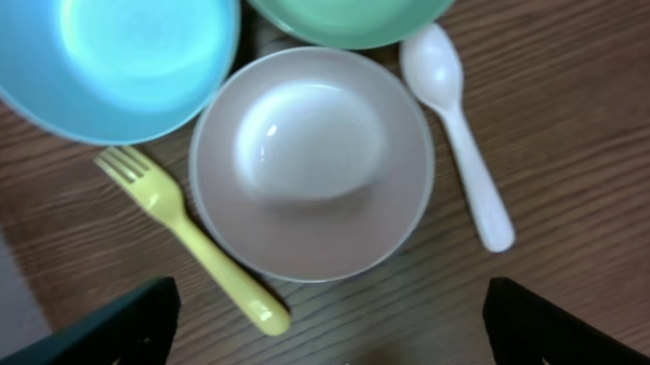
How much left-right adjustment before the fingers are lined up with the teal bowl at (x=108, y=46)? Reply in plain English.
It comes to 4.9 in to the left.
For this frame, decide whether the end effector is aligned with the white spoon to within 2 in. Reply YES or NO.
NO
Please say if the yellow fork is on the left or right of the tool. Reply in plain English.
Going by the photo, left.
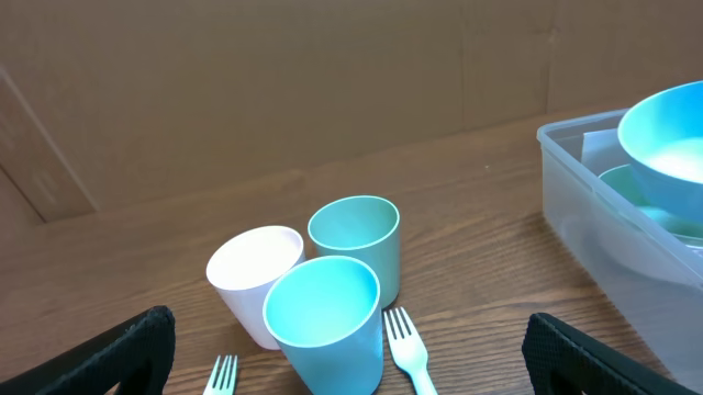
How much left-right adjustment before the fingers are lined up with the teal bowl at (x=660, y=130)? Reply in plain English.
It comes to 10.1 in to the right.
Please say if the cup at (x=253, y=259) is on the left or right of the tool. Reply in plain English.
Going by the photo, left.
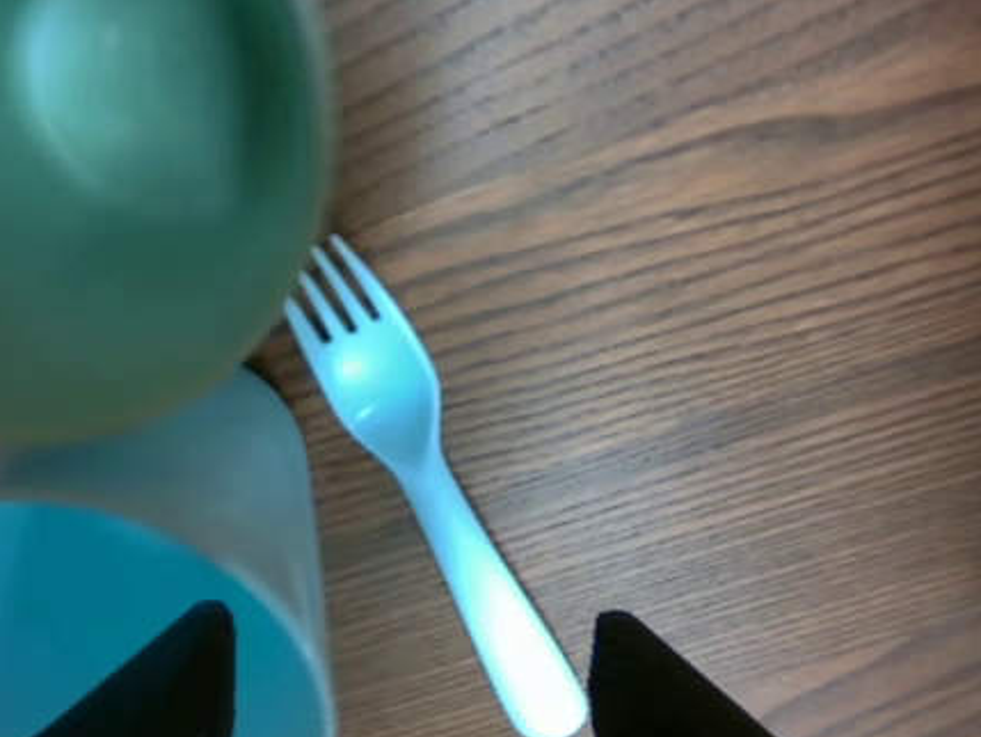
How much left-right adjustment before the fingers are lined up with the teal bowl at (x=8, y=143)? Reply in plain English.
It comes to 3.0 in to the left.
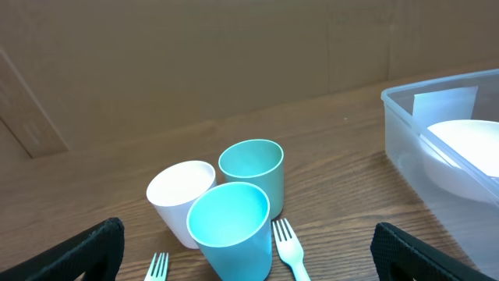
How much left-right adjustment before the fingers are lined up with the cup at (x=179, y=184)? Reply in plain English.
It comes to 3.3 in to the left.
